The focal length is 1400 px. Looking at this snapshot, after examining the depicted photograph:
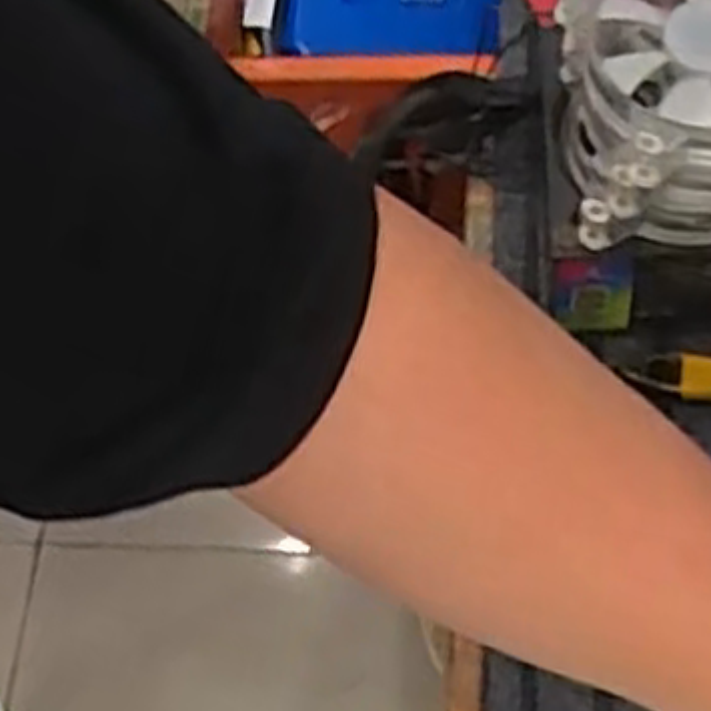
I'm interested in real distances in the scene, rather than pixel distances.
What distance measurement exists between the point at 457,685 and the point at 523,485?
12.75 inches

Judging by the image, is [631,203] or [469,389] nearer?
[469,389]

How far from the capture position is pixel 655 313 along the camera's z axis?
751 mm

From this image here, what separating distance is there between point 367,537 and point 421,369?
0.061 metres

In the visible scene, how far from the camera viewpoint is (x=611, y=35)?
0.699 meters

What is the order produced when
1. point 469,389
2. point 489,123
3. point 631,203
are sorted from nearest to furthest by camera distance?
point 469,389
point 631,203
point 489,123

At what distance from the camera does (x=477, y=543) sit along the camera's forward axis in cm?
40.0

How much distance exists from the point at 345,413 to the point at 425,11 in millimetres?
658

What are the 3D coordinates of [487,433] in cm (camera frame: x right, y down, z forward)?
(3.7, 2.2, 39.0)

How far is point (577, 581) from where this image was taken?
1.305 ft

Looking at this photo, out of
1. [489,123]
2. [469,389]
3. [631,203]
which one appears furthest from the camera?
[489,123]

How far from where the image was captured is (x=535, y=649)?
0.424 m

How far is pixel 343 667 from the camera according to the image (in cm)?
170.8

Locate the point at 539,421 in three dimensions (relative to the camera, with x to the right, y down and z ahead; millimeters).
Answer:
(52, 18, 393)

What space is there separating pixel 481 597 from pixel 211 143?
15.5 cm

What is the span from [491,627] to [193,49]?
19.1 cm

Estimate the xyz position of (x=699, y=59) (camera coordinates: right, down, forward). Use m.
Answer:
(0.164, -0.141, 0.653)

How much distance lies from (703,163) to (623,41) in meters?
0.091

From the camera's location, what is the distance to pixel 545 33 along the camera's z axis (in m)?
0.816

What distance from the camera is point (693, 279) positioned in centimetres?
72.2

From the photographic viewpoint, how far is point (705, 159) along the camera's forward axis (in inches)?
25.69

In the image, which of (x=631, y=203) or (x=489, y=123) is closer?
(x=631, y=203)
